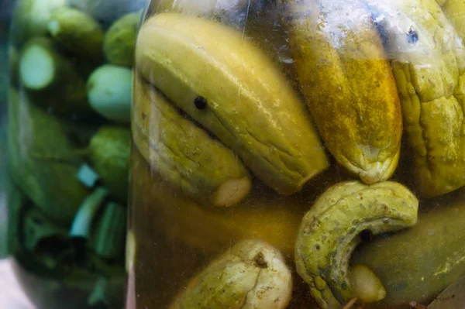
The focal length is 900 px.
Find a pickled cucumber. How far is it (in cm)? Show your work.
Position in the image: (233, 97)
Edges: (148, 19), (318, 173)
Span in the image = √((318 − 148)² + (173 − 19)²) = 229 px
Real span ≈ 9.5 cm
Depth = focal length × real span ÷ span in the image = 900 × 9.5 ÷ 229 = 37.3 cm
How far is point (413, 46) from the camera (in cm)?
37.4
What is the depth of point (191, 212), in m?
0.401
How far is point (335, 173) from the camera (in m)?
0.369
